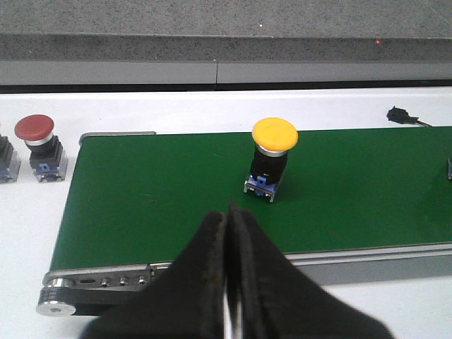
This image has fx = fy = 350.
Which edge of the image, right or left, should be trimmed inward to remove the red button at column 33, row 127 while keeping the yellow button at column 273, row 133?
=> Left
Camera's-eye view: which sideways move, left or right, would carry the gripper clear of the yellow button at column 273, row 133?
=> Left
